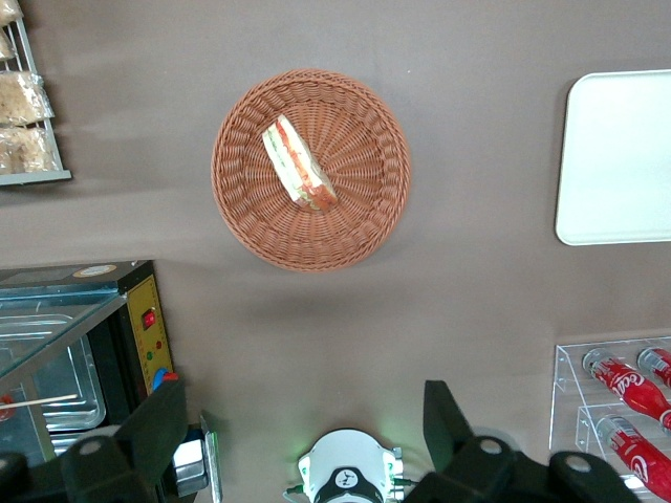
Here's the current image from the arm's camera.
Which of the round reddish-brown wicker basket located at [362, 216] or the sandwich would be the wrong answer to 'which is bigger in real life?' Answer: the sandwich
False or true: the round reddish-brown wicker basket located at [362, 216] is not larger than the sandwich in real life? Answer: false
